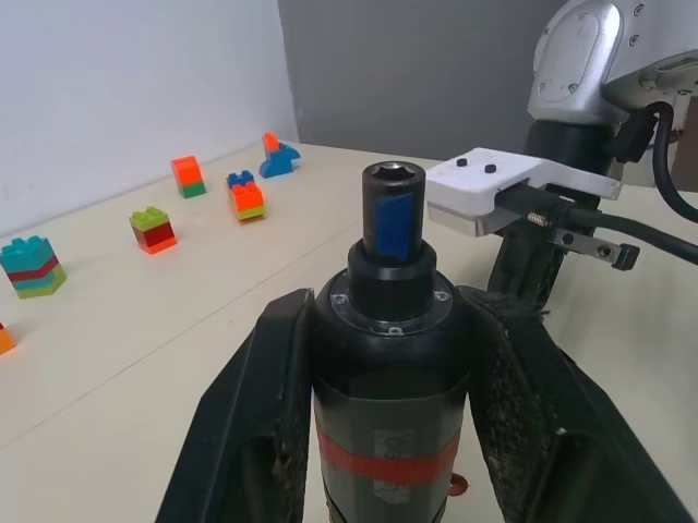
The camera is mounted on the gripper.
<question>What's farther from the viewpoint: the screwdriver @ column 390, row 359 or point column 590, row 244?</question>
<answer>point column 590, row 244</answer>
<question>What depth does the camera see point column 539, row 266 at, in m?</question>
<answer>0.238 meters</answer>
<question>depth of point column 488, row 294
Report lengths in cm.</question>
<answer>8.9 centimeters</answer>
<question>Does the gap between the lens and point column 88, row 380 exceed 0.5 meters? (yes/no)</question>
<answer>no</answer>
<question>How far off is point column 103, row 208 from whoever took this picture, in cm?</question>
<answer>57.5 centimeters</answer>
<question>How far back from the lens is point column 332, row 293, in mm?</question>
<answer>87 millimeters</answer>
